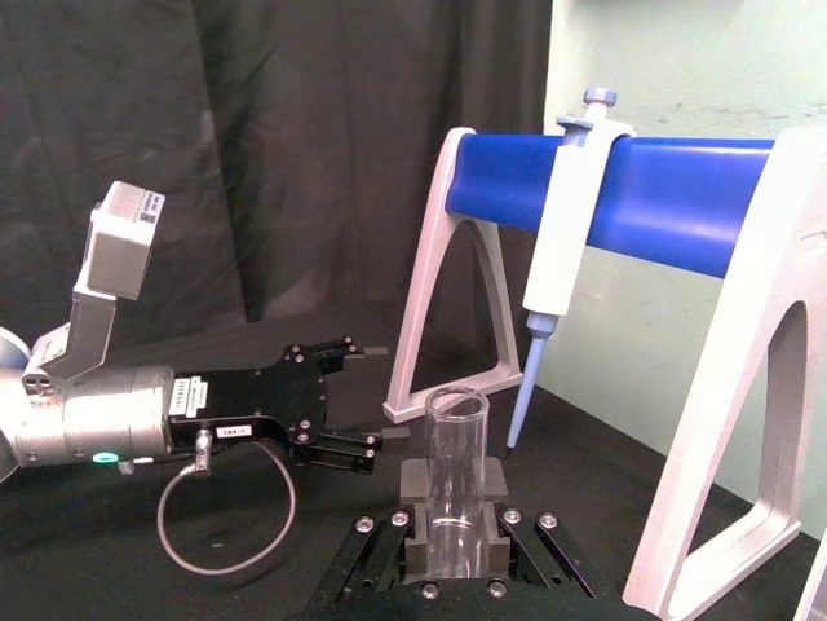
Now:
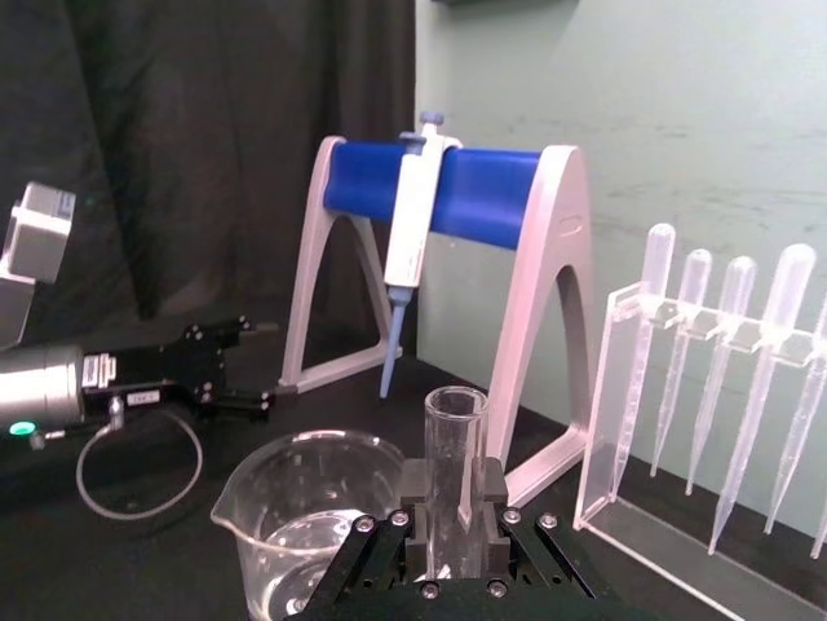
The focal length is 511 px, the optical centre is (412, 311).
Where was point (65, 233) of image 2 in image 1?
[145, 242]
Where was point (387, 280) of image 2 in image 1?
[527, 303]
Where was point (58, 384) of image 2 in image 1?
[143, 413]
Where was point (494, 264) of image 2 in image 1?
[630, 278]
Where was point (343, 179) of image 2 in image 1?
[471, 177]
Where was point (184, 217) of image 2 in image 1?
[294, 218]
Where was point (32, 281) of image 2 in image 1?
[113, 297]
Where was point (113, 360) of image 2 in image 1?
[204, 384]
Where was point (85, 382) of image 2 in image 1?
[173, 409]
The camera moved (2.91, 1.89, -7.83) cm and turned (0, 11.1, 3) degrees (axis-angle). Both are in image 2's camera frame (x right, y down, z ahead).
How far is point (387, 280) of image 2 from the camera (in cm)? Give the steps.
In image 1: (527, 303)
Lens distortion: small
Corrected for the turn = (527, 303) rotated by (0, -11.1, -3) degrees = (426, 300)
Shift in x = 426 − 387 = 39 px
Pixels from centre = 426 − 412 = 14 px
Depth = (focal length × move right − pixels from centre × move ahead) / shift = (511 × 2.91 − 14 × (-7.83)) / 39 = (1487.01 − (-109.62)) / 39 = 1596.63 / 39 = 40.9 cm
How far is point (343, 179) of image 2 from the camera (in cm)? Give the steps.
In image 1: (471, 177)
Lens distortion: small
Corrected for the turn = (471, 177) rotated by (0, -11.1, -3) degrees = (365, 177)
Shift in x = 365 − 343 = 22 px
Pixels from centre = 365 − 412 = -47 px
Depth = (focal length × move right − pixels from centre × move ahead) / shift = (511 × 2.91 − (-47) × (-7.83)) / 22 = (1487.01 − 368.01) / 22 = 1119 / 22 = 50.9 cm
